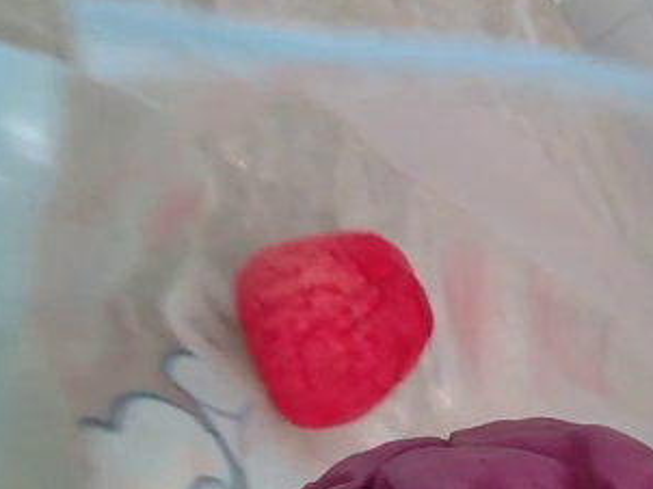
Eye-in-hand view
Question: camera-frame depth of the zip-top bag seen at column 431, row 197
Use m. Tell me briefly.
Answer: Depth: 0.414 metres.

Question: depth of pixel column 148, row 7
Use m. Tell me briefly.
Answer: Depth: 0.382 metres.

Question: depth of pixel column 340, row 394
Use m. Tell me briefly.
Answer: Depth: 0.301 metres.

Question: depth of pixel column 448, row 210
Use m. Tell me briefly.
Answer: Depth: 0.411 metres.

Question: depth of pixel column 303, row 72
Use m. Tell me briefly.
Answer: Depth: 0.419 metres.

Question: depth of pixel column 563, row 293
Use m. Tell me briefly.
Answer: Depth: 0.457 metres.

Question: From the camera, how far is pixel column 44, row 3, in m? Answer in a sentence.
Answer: Pixel column 44, row 3 sits about 0.355 metres away.

